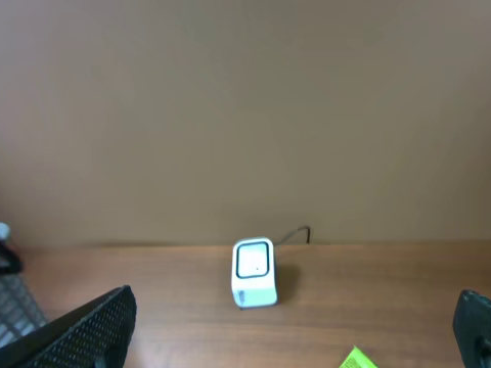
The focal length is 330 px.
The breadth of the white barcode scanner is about 88 mm.
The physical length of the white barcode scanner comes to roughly 143 mm.
